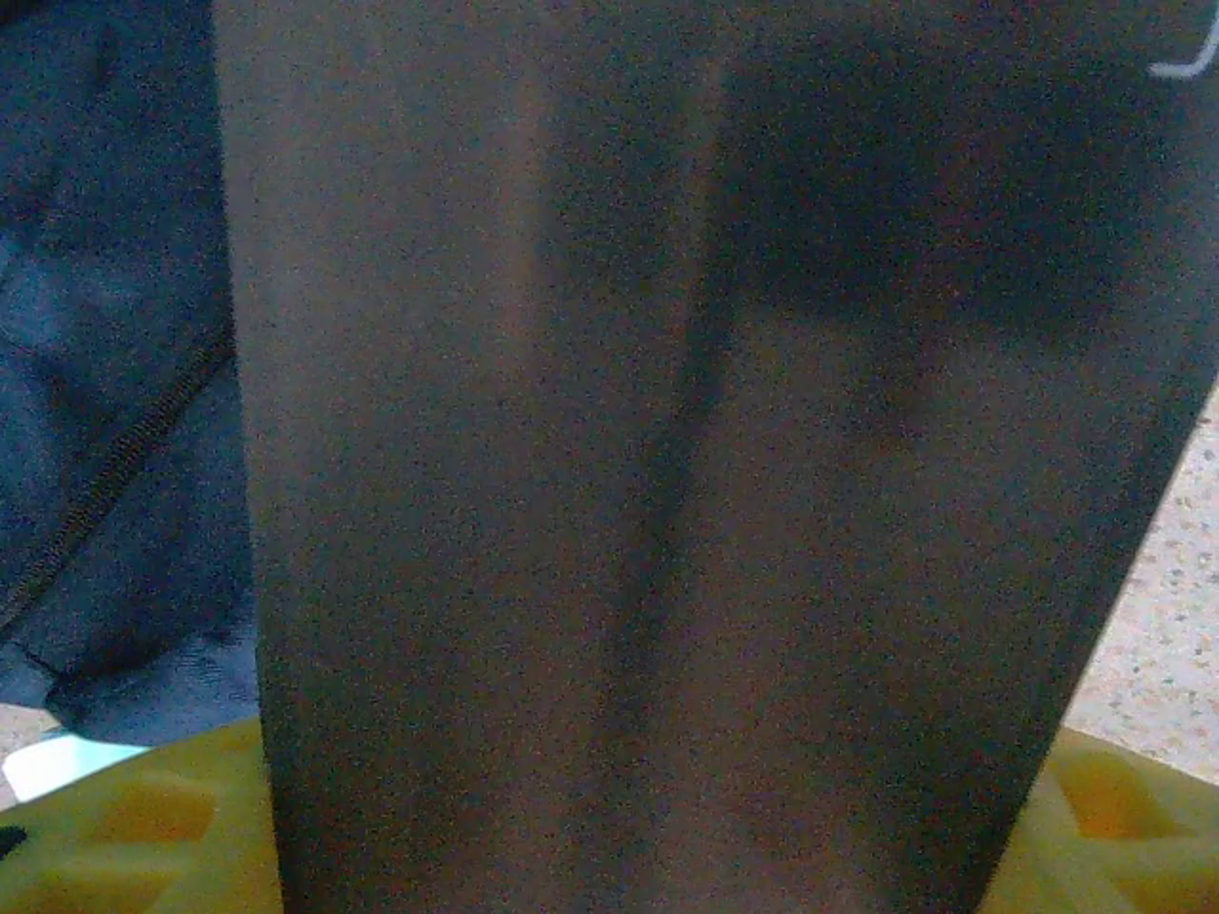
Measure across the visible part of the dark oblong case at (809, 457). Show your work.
Actual size ≈ 6.9 cm
Endpoints: (250, 457), (1178, 457)
Size in the image = 1178 - 250 = 928 px
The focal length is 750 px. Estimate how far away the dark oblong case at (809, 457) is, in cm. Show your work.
Depth = focal length × actual size / size in the image = 750 × 6.9 / 928 = 5.6 cm
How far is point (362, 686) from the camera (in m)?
0.063
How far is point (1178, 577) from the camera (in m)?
0.176
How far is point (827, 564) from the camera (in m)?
0.056
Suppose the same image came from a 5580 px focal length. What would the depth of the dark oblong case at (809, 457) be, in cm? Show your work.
Depth = focal length × actual size / size in the image = 5580 × 6.9 / 928 = 41.5 cm
